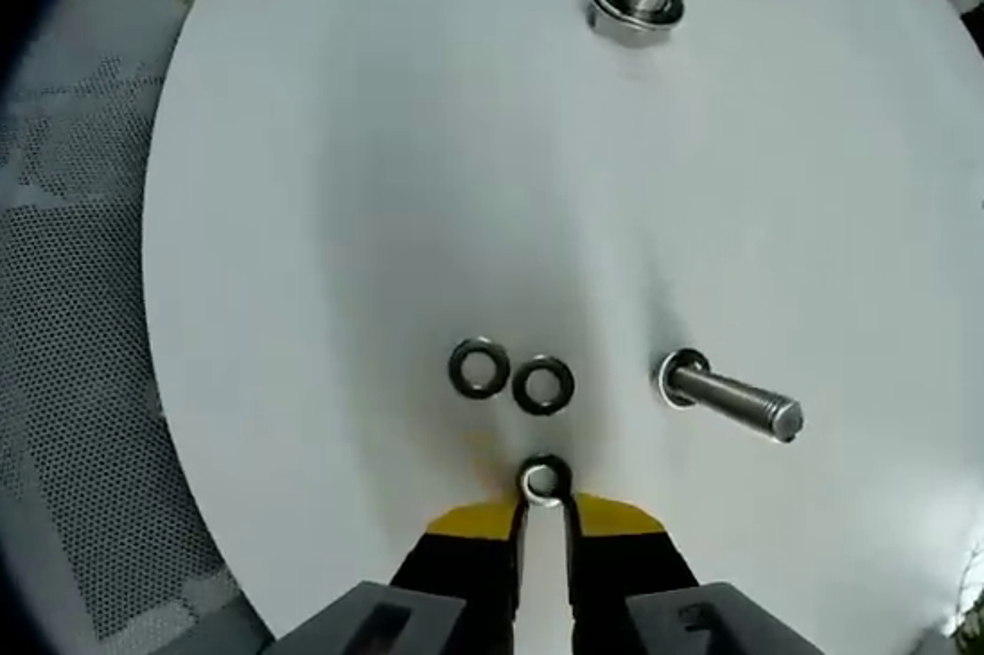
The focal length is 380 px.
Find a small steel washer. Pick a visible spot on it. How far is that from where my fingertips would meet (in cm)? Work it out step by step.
Where the fingertips would meet: pixel (558, 484), depth ≈ 12.8 cm
Small steel washer: pixel (544, 363), depth ≈ 11.7 cm
Ahead = object depth − fingertip depth = 11.7 − 12.8 = -1.1 cm
Right of the fingertips ≈ -0.6 cm
Down from the fingertips ≈ -4.5 cm
Distance = √(ahead² + right² + down²) = √((-1.1)² + (-0.6)² + (-4.5)²) = 4.7 cm
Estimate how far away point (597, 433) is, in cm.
11.9
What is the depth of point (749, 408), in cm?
6.9
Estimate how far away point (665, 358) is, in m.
0.119
